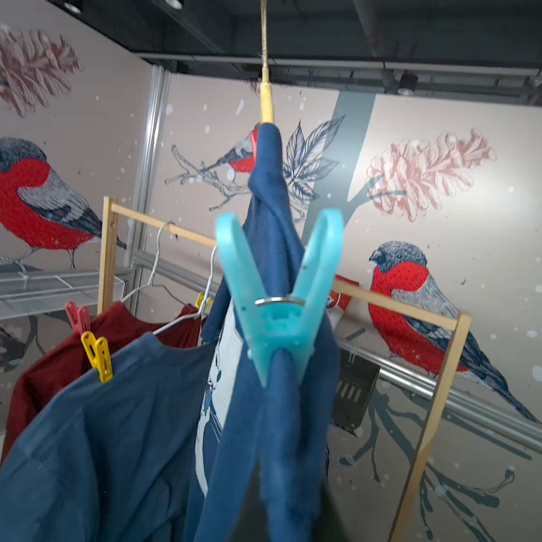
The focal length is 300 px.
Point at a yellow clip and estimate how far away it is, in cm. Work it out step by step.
Location: (96, 347)
Edges: (90, 331), (109, 379)
Span in the image = √((109 - 90)² + (379 - 331)²) = 52 px
Real span ≈ 5.8 cm
Depth = focal length × real span / span in the image = 300 × 5.8 / 52 = 33.5 cm
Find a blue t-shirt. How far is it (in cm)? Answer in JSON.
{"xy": [105, 443], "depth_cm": 38.7}
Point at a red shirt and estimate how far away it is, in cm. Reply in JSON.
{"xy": [63, 366], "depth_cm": 37.9}
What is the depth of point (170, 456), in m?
0.467
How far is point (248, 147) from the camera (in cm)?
81.3
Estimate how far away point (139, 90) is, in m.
0.863
